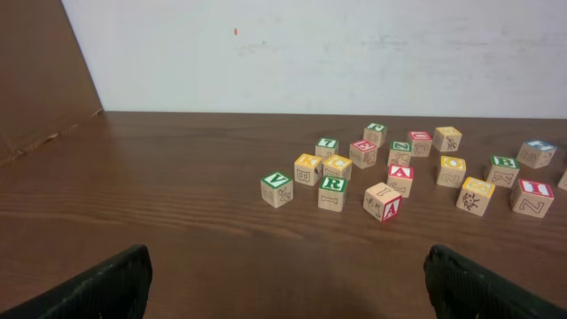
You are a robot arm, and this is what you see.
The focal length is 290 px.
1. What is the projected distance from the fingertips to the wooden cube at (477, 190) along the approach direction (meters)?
Approx. 0.211 m
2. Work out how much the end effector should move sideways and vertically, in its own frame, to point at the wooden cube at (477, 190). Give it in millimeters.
Right by 221 mm, then down by 104 mm
